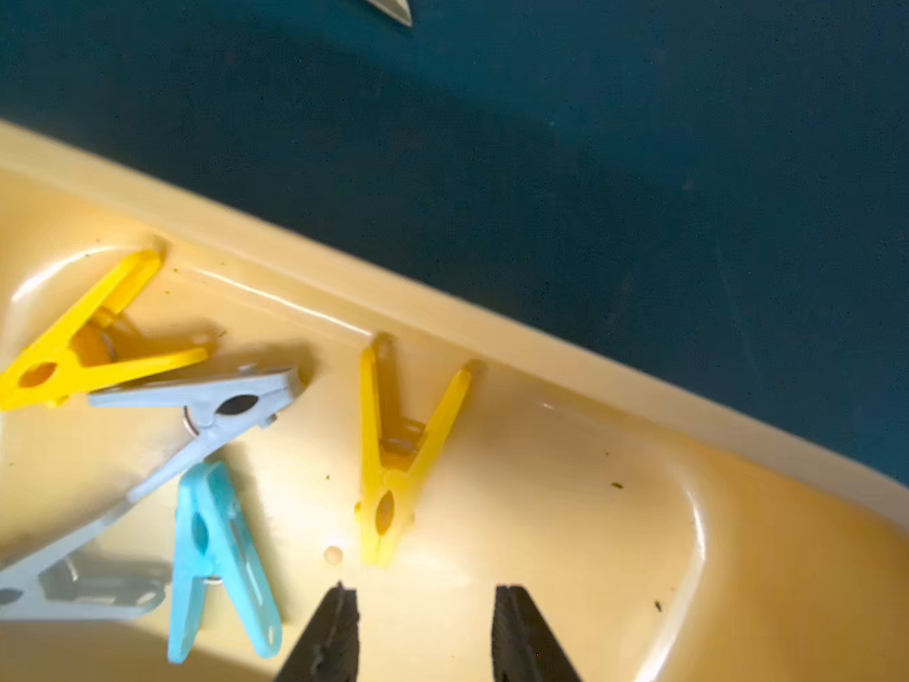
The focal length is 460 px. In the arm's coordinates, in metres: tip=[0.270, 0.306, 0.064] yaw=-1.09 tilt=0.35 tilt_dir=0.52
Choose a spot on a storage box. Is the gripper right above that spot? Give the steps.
Storage box: pixel (776, 632)
Going straight down, the gripper lands at: (421, 524)
Offset right in the picture ≈ 0.095 m
Offset up in the picture ≈ -0.018 m
Picture right, in the arm's axes = (cos(yaw), sin(yaw)) = (cos(-1.09), sin(-1.09)) = (0.462, -0.887)
Picture up, in the arm's axes = (-sin(yaw), cos(yaw)) = (0.887, 0.462)
Move = offset right × picture right + offset up × picture up = 0.095 × (0.462, -0.887) + (-0.018) × (0.887, 0.462) = (0.028, -0.093) m
Goal = tip + move = (0.270, 0.306) + (0.028, -0.093) = (0.298, 0.213) m
Length of the move = √(0.028² + (-0.093)²) = 0.097 m
Lined up (within 0.02 m)? 0.097 ≥ 0.02, so no
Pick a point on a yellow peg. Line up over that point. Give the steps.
Yellow peg: pixel (392, 482)
Going straight down, the gripper lands at: (421, 524)
Offset right in the picture ≈ -0.009 m
Offset up in the picture ≈ 0.016 m
Picture right, in the arm's axes = (cos(yaw), sin(yaw)) = (cos(-1.09), sin(-1.09)) = (0.462, -0.887)
Picture up, in the arm's axes = (-sin(yaw), cos(yaw)) = (0.887, 0.462)
Move = offset right × picture right + offset up × picture up = -0.009 × (0.462, -0.887) + 0.016 × (0.887, 0.462) = (0.010, 0.015) m
Goal = tip + move = (0.270, 0.306) + (0.010, 0.015) = (0.280, 0.321) m
Length of the move = √(0.010² + 0.015²) = 0.018 m
Lined up to begin with (within 0.02 m)? 0.018 < 0.02, so yes
